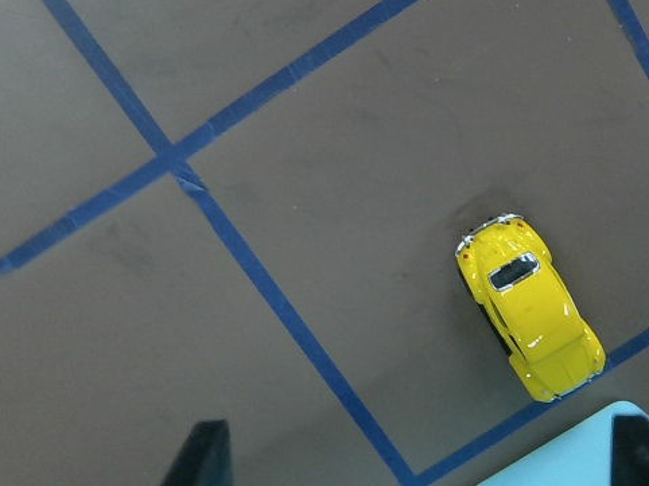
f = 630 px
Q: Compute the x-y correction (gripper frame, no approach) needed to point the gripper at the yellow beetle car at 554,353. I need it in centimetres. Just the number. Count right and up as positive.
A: 8.3, -3.7
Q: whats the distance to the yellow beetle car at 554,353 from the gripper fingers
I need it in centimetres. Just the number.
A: 18.6
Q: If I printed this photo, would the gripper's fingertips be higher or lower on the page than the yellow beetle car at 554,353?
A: lower
